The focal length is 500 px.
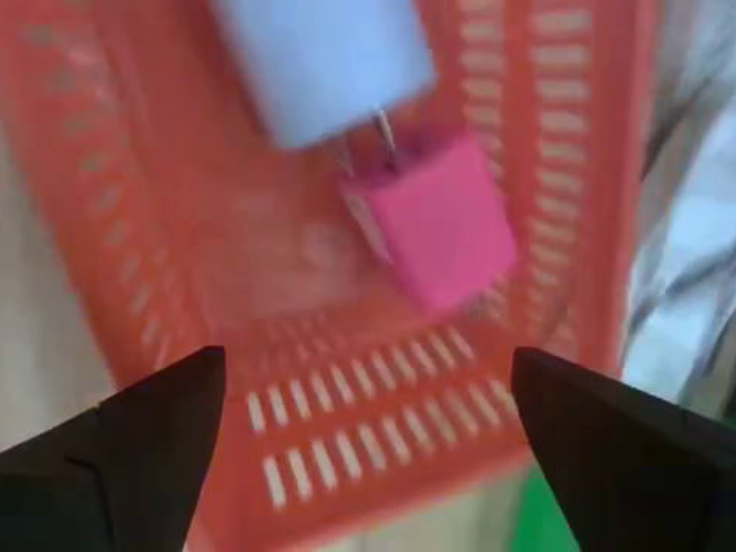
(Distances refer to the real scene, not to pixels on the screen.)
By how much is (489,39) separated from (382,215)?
0.200 feet

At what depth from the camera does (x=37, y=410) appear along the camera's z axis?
13.0 cm

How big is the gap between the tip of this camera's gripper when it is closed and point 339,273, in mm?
53

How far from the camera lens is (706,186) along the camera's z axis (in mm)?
209

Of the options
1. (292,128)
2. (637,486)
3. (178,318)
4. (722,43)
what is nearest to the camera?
(637,486)

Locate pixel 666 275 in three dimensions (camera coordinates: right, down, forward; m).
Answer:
(0.128, 0.000, 0.226)

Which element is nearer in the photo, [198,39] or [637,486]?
[637,486]

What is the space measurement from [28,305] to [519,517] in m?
0.23

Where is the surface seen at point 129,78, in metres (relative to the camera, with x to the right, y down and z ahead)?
(-0.059, -0.049, 0.117)

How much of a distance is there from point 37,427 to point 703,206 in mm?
254

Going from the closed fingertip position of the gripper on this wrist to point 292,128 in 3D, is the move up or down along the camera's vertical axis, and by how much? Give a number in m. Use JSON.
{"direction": "up", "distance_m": 0.050}

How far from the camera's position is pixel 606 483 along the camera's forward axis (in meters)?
0.08

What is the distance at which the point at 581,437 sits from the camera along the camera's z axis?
0.284 ft

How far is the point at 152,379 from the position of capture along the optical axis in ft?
0.27

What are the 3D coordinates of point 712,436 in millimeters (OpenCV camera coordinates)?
(46, 22, 71)

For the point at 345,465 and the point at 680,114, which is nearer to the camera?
the point at 345,465

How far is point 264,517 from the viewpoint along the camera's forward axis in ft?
0.43

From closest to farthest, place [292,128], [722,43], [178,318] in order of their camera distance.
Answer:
1. [292,128]
2. [178,318]
3. [722,43]

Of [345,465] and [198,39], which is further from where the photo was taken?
[345,465]

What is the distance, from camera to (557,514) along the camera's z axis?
234 millimetres

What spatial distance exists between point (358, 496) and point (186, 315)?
2.70 inches

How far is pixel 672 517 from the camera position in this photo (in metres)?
0.07

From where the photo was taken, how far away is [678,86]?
0.18 m

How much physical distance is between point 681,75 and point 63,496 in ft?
0.69

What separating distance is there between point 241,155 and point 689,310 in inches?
8.77

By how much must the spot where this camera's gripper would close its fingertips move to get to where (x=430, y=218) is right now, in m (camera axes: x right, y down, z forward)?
(0.015, -0.033, 0.015)

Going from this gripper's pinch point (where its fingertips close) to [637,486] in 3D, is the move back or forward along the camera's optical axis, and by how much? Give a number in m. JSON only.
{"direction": "back", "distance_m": 0.035}
